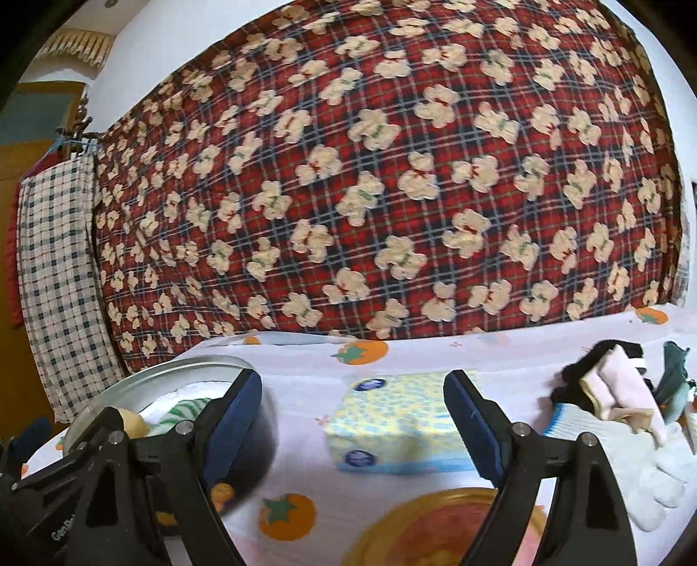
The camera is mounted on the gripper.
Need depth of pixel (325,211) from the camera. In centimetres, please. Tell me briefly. The depth of pixel (325,211) is 41.1cm.
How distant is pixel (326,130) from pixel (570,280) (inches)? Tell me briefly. The segment joining pixel (570,280) and pixel (326,130) has a length of 19.1in.
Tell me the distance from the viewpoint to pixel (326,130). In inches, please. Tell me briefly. Pixel (326,130) appears at a camera distance of 14.4in.
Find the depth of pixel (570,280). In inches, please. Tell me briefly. Seen from the camera, pixel (570,280) lies at a depth of 13.9in.
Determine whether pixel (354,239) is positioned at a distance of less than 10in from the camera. No
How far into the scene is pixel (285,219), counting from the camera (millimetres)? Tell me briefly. Relative to the camera, pixel (285,219) sits at a depth of 432mm.
